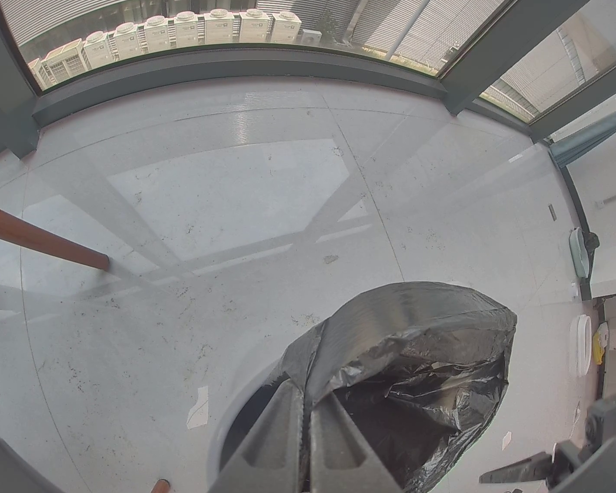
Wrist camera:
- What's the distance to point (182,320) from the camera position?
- The camera is 0.338 m from point (182,320).
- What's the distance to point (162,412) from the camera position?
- The camera is 0.276 m from point (162,412).
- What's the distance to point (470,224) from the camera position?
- The camera is 0.677 m from point (470,224).
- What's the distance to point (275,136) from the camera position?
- The camera is 0.519 m from point (275,136).
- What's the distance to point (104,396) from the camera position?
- The camera is 0.248 m from point (104,396).
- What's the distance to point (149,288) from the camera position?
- The camera is 0.336 m from point (149,288).
